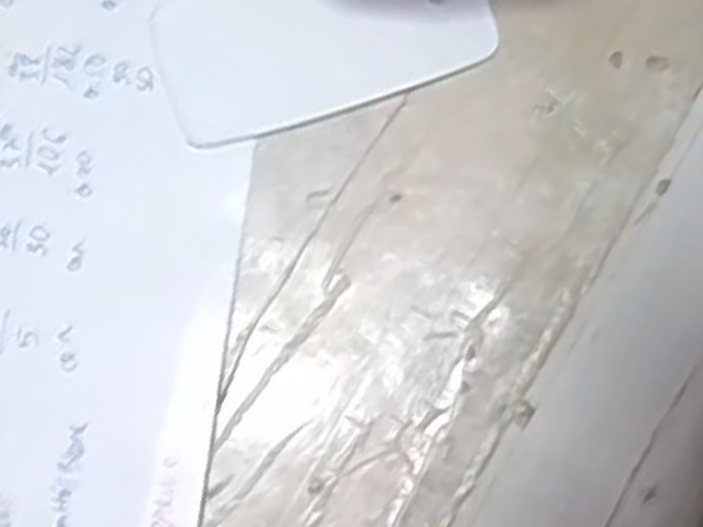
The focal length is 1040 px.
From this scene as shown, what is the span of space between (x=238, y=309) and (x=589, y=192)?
0.362ft

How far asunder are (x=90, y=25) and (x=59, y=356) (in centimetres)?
10.4

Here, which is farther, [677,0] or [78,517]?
[677,0]

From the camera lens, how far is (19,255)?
0.31 m

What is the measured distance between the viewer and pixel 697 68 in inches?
12.50

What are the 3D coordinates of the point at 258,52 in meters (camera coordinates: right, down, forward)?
(-0.029, -0.066, 0.324)

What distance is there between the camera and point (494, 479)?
0.30 meters

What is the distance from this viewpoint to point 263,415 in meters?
0.30

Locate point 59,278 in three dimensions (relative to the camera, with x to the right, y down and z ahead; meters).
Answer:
(-0.087, 0.005, 0.311)

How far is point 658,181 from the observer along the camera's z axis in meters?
0.31

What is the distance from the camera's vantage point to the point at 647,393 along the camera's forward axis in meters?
0.30

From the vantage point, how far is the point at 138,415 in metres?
0.30

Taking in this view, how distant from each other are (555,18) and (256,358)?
0.14 m

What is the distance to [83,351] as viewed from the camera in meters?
0.31

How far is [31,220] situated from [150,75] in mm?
57

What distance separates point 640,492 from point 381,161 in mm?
122

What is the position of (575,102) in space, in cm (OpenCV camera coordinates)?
(6.8, -4.9, 31.6)

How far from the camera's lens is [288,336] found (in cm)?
30.7

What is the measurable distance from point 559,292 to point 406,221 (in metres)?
0.05
